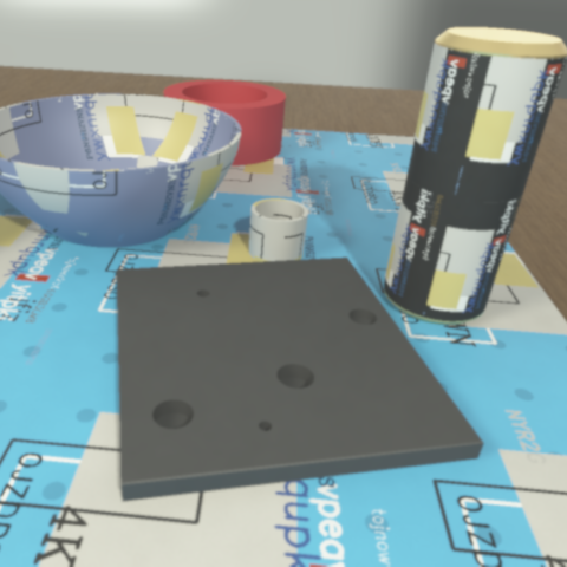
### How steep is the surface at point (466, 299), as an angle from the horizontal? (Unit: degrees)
90

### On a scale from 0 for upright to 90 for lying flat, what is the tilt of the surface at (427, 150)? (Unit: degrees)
0

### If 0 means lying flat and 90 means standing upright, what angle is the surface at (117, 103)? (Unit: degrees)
81

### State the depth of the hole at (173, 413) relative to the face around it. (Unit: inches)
0.3

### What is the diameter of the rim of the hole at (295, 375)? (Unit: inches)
0.6

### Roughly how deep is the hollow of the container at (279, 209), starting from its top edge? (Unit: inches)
0.8

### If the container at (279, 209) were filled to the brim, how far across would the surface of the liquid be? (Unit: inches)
1.1

